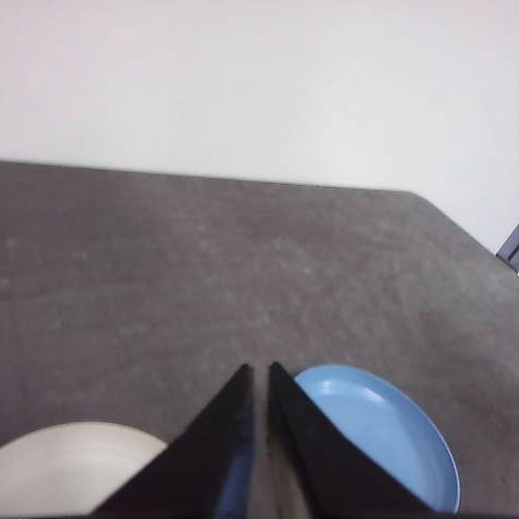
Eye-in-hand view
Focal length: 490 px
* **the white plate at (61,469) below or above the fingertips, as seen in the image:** below
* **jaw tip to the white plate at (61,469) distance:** 35 cm
